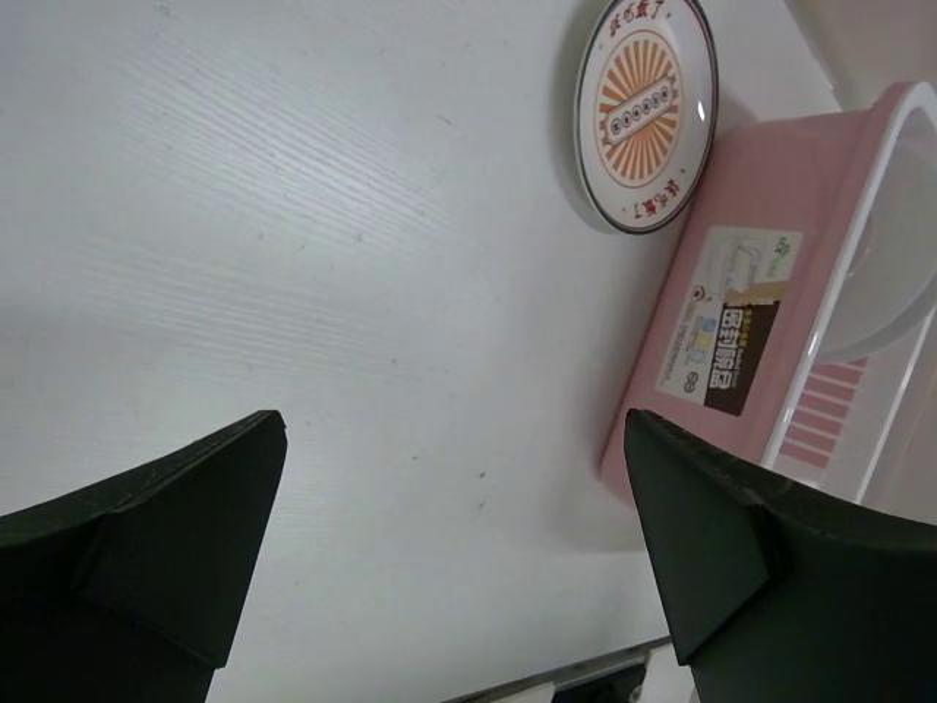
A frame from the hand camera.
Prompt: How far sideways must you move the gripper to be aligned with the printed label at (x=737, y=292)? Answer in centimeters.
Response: right 22.0 cm

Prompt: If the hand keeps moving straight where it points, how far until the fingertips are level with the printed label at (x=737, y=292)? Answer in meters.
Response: 0.250 m

